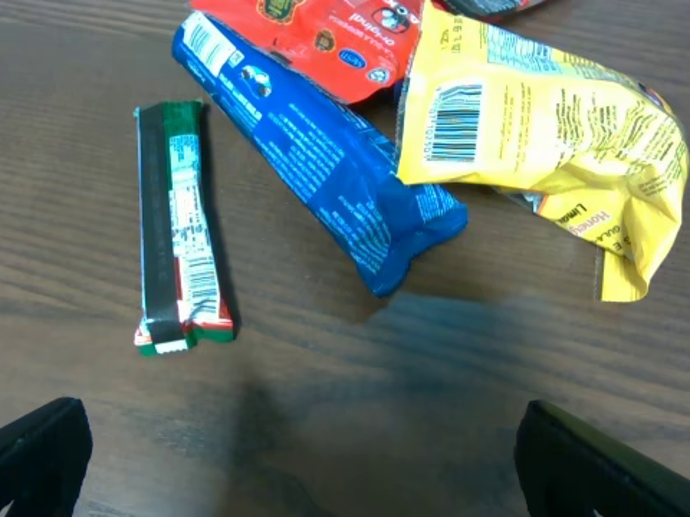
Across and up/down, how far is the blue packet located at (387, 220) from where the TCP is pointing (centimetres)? 3.6 centimetres right and 0.5 centimetres up in the gripper's own frame.
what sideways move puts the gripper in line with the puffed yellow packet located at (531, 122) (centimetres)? Roughly 9.0 centimetres right for the puffed yellow packet located at (531, 122).
